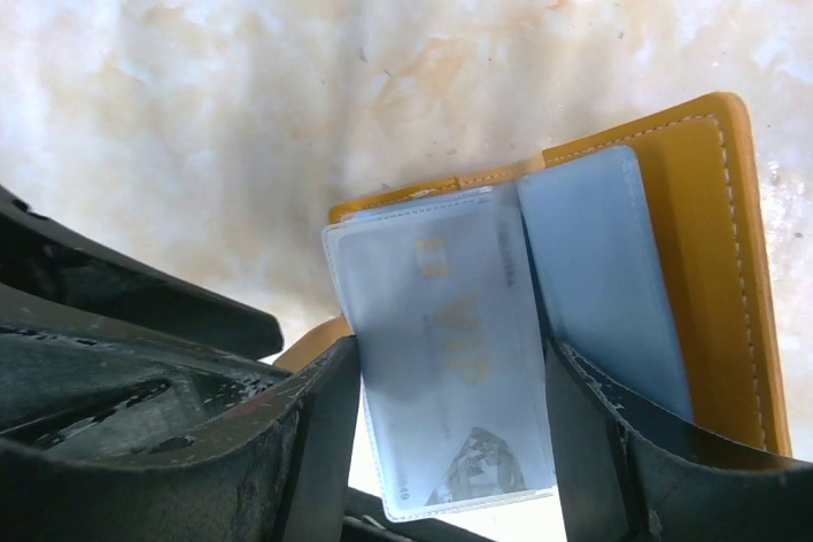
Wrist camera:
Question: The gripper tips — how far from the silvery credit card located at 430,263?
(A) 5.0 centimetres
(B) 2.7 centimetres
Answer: B

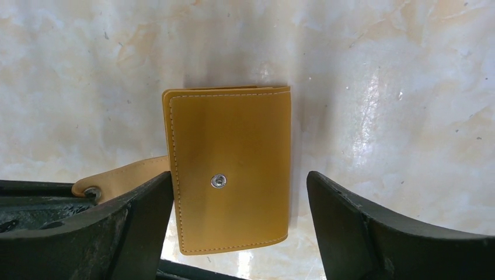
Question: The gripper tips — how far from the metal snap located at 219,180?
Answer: 1.4 centimetres.

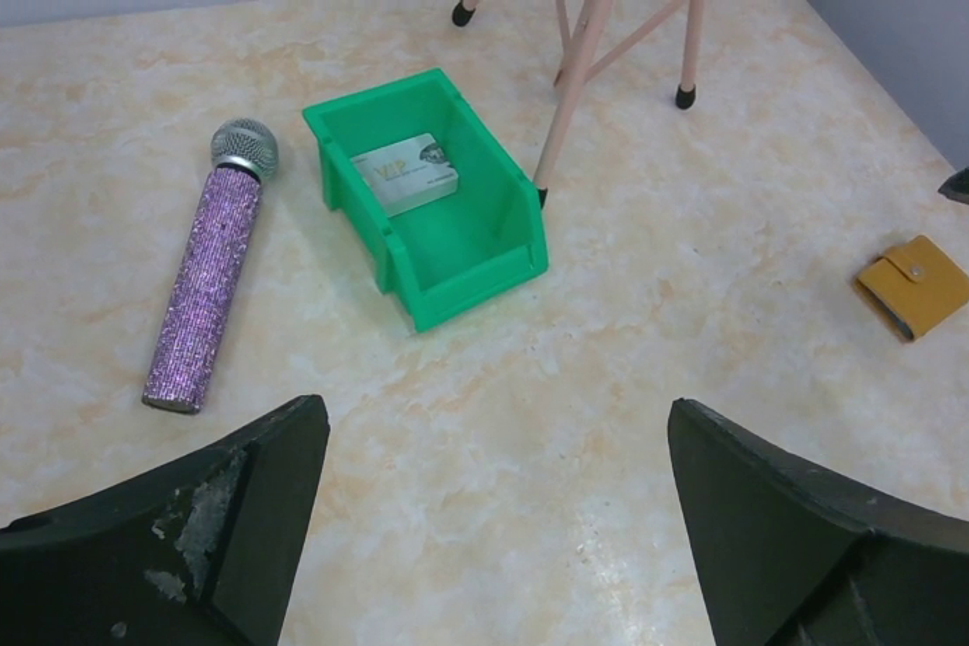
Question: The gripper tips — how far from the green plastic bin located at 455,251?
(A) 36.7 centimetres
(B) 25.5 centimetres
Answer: A

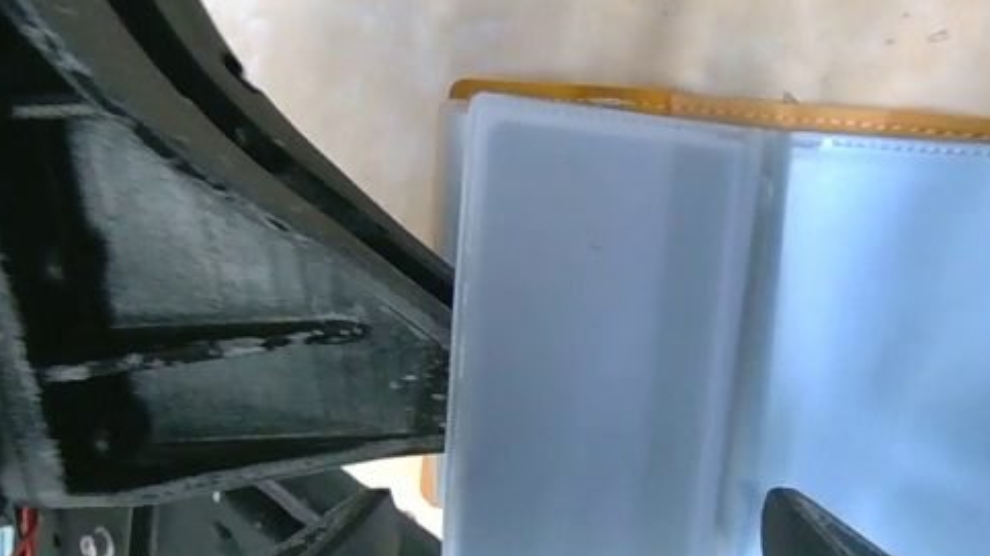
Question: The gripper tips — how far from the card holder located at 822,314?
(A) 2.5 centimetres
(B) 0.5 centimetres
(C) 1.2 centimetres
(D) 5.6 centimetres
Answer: D

